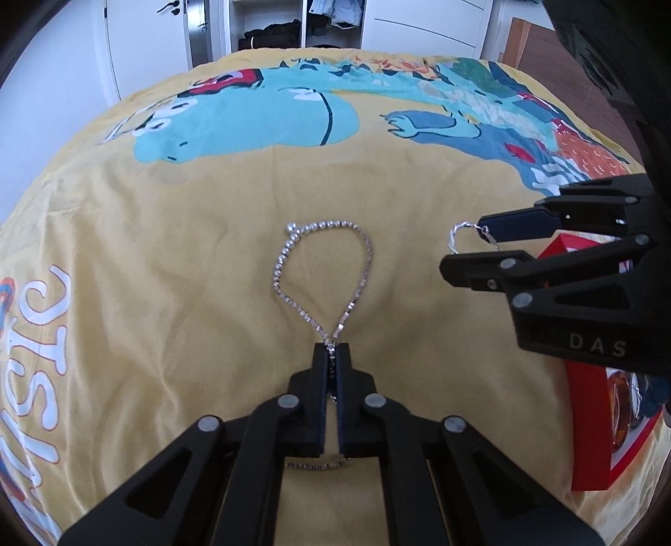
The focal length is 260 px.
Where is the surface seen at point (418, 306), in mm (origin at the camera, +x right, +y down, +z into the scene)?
(51, 14, 145)

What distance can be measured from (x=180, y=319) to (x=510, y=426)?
0.202m

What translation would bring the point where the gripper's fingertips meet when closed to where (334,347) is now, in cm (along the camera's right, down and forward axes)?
(0.1, -0.4, -1.0)

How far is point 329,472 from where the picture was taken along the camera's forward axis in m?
0.096

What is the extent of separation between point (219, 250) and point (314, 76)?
1.499 feet

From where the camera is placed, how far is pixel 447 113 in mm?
323

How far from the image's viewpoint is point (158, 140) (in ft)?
0.805

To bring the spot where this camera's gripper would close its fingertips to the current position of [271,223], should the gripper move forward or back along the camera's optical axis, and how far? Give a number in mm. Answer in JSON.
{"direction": "forward", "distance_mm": 38}

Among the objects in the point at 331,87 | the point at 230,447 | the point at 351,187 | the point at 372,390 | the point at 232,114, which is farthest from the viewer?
the point at 331,87

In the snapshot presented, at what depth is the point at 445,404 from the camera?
0.115 meters

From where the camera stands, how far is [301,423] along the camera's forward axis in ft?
0.237

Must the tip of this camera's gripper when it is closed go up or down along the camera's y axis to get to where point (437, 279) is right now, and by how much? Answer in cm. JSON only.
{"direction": "up", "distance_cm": 3.7}

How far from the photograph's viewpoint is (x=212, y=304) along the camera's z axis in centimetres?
13.6

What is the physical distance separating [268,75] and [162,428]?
1.962ft

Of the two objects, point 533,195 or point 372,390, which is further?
point 533,195

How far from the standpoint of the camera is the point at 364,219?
0.581 feet

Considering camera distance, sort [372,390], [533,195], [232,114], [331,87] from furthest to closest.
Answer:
1. [331,87]
2. [232,114]
3. [533,195]
4. [372,390]

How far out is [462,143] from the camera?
0.868 ft

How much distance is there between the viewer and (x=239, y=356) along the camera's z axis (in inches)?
4.83

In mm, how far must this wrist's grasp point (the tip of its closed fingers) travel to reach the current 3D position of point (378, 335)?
26

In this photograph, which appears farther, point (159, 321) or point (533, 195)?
point (533, 195)

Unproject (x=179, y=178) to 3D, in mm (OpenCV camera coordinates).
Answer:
(-142, -97, 194)

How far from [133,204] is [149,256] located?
7.9 centimetres

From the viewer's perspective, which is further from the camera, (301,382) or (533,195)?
(533,195)

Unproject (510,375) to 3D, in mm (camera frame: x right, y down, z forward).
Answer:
(108, 56, 122)

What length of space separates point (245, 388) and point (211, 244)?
0.096 metres

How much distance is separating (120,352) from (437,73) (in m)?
0.938
